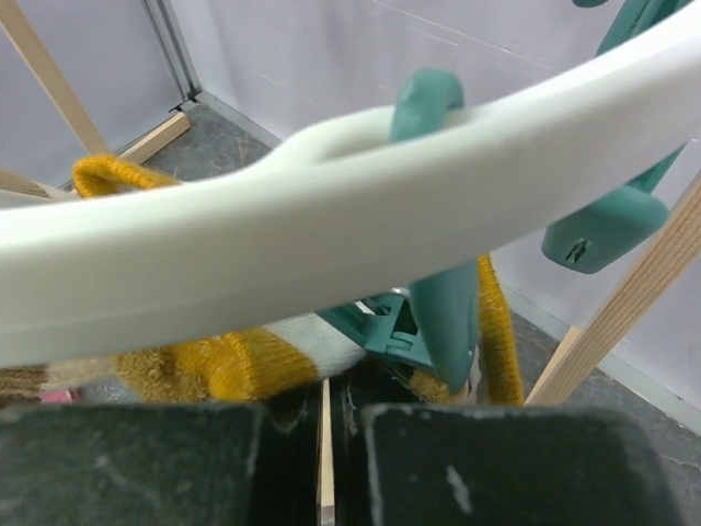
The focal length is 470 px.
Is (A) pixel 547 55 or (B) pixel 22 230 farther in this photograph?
(A) pixel 547 55

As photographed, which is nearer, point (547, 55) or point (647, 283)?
point (647, 283)

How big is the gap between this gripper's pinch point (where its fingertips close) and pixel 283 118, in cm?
55.6

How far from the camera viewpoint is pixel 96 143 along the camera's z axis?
1.972 feet

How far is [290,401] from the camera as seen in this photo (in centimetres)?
7.8

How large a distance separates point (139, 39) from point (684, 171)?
0.71m

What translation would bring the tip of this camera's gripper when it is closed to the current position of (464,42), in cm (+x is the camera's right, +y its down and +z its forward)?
(9.9, -19.4, 23.2)

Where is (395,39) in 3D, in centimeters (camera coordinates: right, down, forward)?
(4.1, -20.2, 43.0)

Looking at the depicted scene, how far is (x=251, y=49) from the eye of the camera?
23.85 inches

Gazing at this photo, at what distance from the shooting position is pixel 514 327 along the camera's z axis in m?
0.49

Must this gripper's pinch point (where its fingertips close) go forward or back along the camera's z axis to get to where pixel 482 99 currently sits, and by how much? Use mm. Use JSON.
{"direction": "forward", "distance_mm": 253}

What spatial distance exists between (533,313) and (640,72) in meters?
0.47

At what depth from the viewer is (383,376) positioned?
0.09m

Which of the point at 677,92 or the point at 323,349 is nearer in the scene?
the point at 677,92

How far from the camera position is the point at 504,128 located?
0.06 meters

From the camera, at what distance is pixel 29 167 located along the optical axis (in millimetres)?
677

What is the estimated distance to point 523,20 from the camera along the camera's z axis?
0.34 m

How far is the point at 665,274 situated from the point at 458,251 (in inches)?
5.55

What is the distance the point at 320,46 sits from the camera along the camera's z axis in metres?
0.51

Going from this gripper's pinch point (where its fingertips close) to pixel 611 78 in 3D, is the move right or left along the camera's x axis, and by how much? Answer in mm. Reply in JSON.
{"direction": "right", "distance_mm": 41}

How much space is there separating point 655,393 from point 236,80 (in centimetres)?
63.7

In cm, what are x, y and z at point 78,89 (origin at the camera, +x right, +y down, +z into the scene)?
(-39.5, -25.2, 66.8)

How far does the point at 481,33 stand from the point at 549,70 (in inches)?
2.37

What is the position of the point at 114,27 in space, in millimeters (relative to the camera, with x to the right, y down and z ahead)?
(-338, -336, 660)

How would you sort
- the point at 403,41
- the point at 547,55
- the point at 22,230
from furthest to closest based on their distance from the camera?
1. the point at 403,41
2. the point at 547,55
3. the point at 22,230

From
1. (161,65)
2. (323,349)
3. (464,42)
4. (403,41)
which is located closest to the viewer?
(323,349)

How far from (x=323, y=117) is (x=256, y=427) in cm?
58.0
